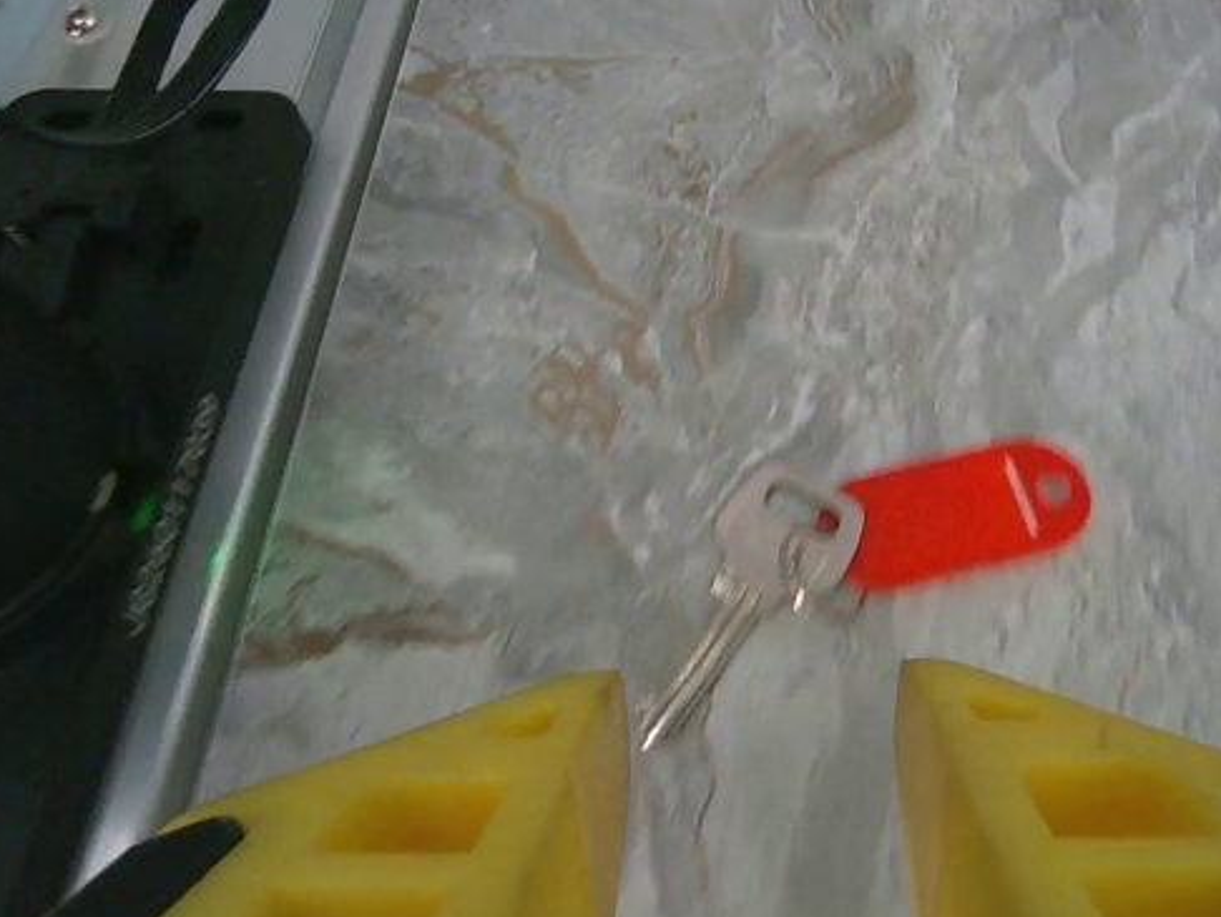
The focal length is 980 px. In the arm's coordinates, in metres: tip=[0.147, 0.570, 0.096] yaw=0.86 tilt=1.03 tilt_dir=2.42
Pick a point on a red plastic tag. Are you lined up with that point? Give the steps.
Red plastic tag: at (1003, 503)
Going straight down, the gripper lands at: (759, 821)
Error right in the image ≈ 0.044 m
Error up in the image ≈ 0.050 m
Image right, in the arm's axes = (cos(yaw), sin(yaw)) = (cos(0.86), sin(0.86)) = (0.652, 0.758)
Image up, in the arm's axes = (-sin(yaw), cos(yaw)) = (-0.758, 0.652)
Move = error right * image right + error up * image up = 0.044 * (0.652, 0.758) + 0.050 * (-0.758, 0.652) = (-0.009, 0.066) m
Goal = tip + move = (0.147, 0.570) + (-0.009, 0.066) = (0.138, 0.636) m
Length of the move = sqrt((-0.009)^2 + 0.066^2) = 0.067 m
Lined up (within 0.02 m)? 0.067 >= 0.02, so no
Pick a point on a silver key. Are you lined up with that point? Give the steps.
Silver key: at (790, 531)
Going straight down, the gripper lands at: (759, 821)
Error right in the image ≈ 0.006 m
Error up in the image ≈ 0.046 m
Image right, in the arm's axes = (cos(yaw), sin(yaw)) = (cos(0.86), sin(0.86)) = (0.652, 0.758)
Image up, in the arm's axes = (-sin(yaw), cos(yaw)) = (-0.758, 0.652)
Move = error right * image right + error up * image up = 0.006 * (0.652, 0.758) + 0.046 * (-0.758, 0.652) = (-0.031, 0.035) m
Goal = tip + move = (0.147, 0.570) + (-0.031, 0.035) = (0.116, 0.605) m
Length of the move = sqrt((-0.031)^2 + 0.035^2) = 0.047 m
Lined up (within 0.02 m)? 0.047 >= 0.02, so no
